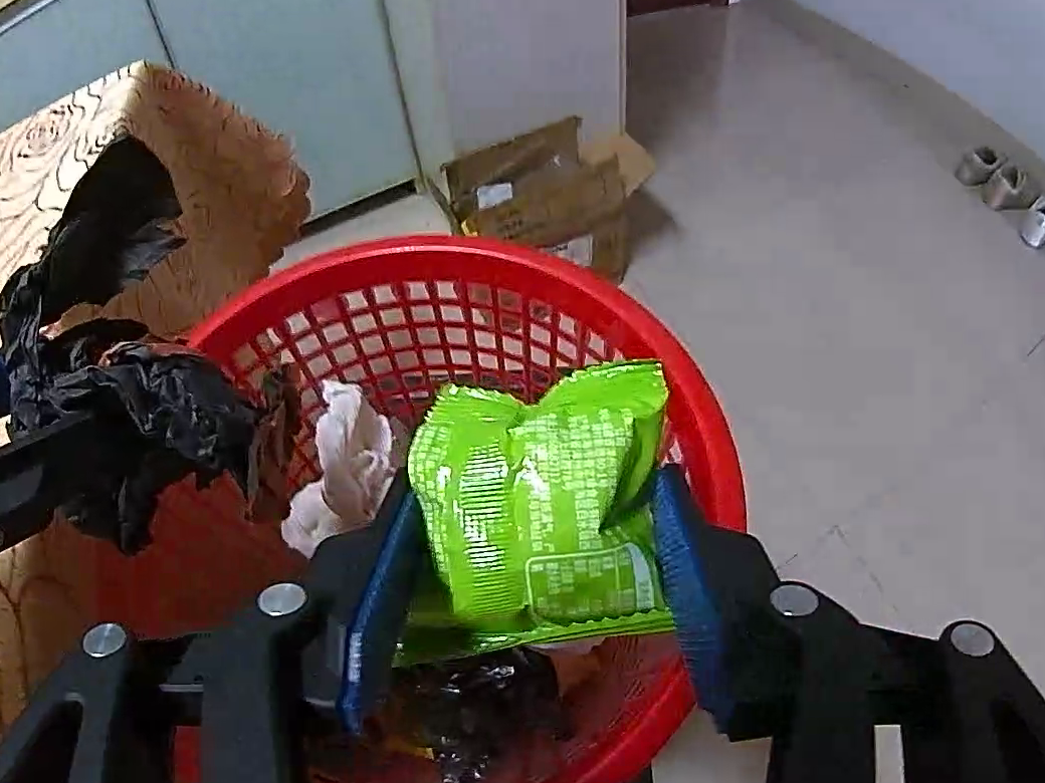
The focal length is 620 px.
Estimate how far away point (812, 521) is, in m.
0.81
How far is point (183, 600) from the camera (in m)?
0.18
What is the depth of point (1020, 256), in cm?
109.2
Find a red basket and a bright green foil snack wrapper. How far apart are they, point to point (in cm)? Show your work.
Red basket: pixel (396, 319), depth ≈ 24.1 cm
Bright green foil snack wrapper: pixel (536, 514), depth ≈ 10.1 cm
Gap across the image ≈ 6.7 cm
Depth gap = 24.1 - 10.1 = 14.0 cm
Straight-line distance = √(gap across the image² + depth gap²) = √(6.7² + 14.0²) = 15.5 cm
